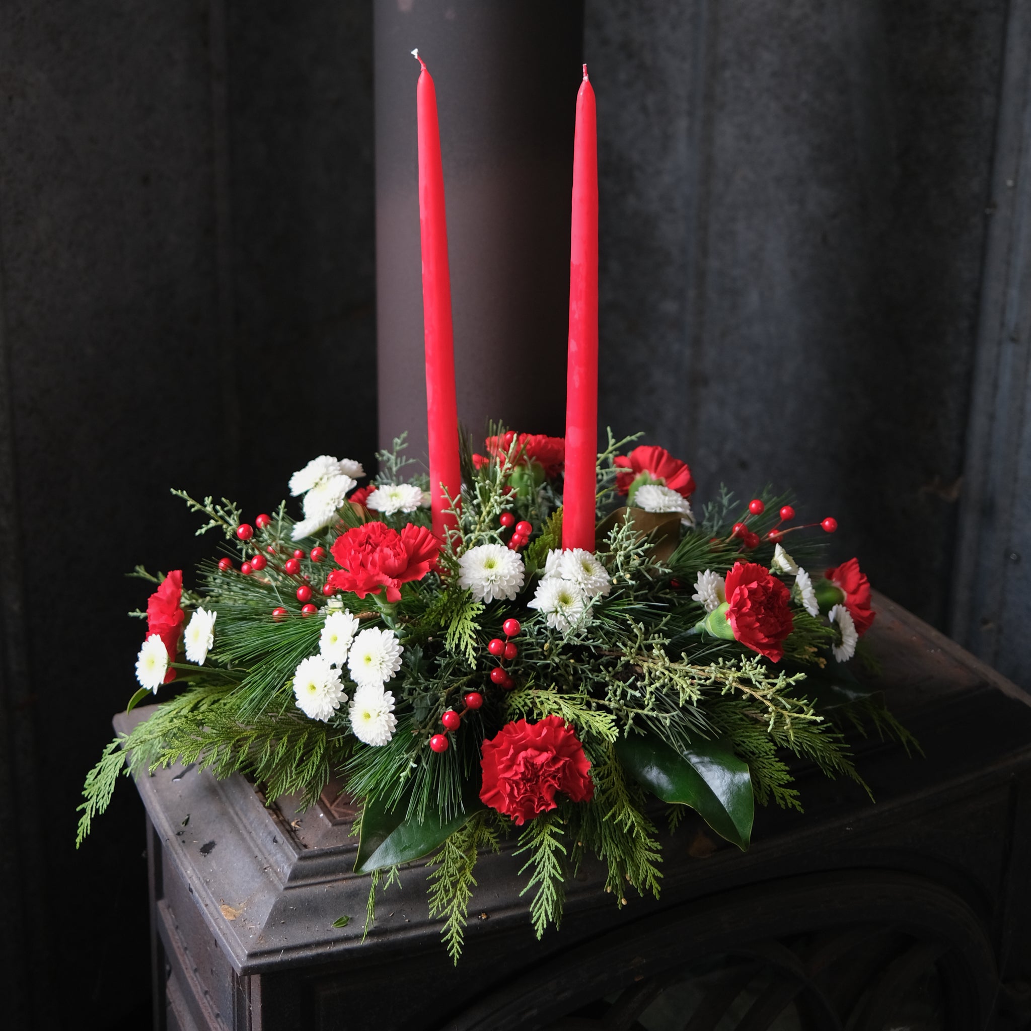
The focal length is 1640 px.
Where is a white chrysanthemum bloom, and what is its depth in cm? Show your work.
Position in the image: (374, 657)
Endpoints: (361, 685), (385, 630)
Apparent size = sqrt((385 - 361)^2 + (685 - 630)^2) = 60 px
Real size: about 3.3 cm
Distance from the camera = focal length * real size / apparent size = 1640 * 3.3 / 60 = 90.2 cm
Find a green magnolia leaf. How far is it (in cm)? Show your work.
Position in the image: (696, 781)
Endpoints: (620, 738), (754, 814)
Apparent size = sqrt((754 - 620)^2 + (814 - 738)^2) = 154 px
Real size: about 8.2 cm
Distance from the camera = focal length * real size / apparent size = 1640 * 8.2 / 154 = 87.3 cm
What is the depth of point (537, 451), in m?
1.067
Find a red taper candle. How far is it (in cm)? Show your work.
Position in the image: (436, 309)
Endpoints: (416, 54), (440, 536)
Apparent size = sqrt((440 - 416)^2 + (536 - 54)^2) = 483 px
Real size: about 27.0 cm
Distance from the camera = focal length * real size / apparent size = 1640 * 27.0 / 483 = 91.7 cm
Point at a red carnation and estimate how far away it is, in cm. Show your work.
Position in the image: (534, 768)
Endpoints: (480, 791), (583, 752)
Apparent size = sqrt((583 - 480)^2 + (791 - 752)^2) = 110 px
Real size: about 5.7 cm
Distance from the camera = focal length * real size / apparent size = 1640 * 5.7 / 110 = 85.0 cm
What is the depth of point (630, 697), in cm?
91.5
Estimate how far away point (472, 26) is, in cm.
113.2
